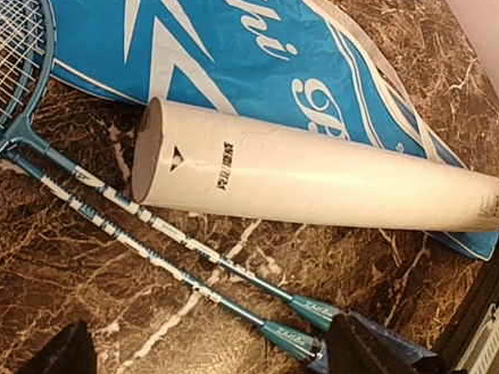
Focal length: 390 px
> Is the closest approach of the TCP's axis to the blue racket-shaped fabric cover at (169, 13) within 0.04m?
Nope.
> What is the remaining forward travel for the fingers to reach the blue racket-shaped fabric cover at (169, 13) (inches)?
Estimated 9.7in.
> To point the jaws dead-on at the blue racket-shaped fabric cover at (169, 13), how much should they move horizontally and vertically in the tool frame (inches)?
Move the gripper 1.2in left and 2.1in up.
